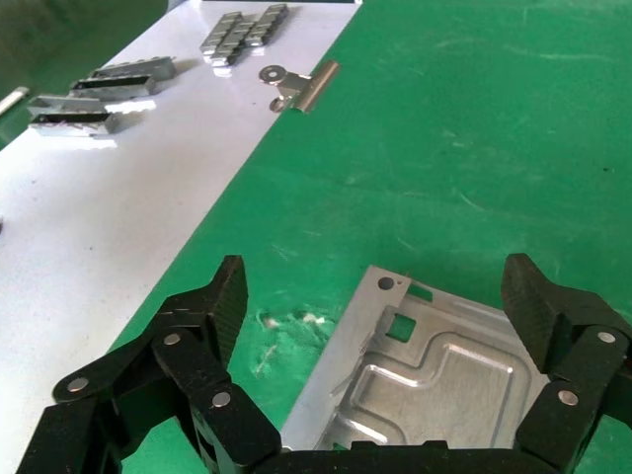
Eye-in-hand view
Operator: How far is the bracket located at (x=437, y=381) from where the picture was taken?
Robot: Looking through the camera, the bracket located at (x=437, y=381) is about 8.1 inches away.
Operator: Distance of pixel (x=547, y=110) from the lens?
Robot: From the viewpoint of this photo, pixel (x=547, y=110) is 12.3 inches away.
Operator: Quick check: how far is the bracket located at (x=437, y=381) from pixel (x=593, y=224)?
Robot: Taking depth into account, the bracket located at (x=437, y=381) and pixel (x=593, y=224) are 5.4 inches apart.
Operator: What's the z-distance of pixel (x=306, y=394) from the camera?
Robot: Pixel (x=306, y=394) appears at a camera distance of 7.6 inches.
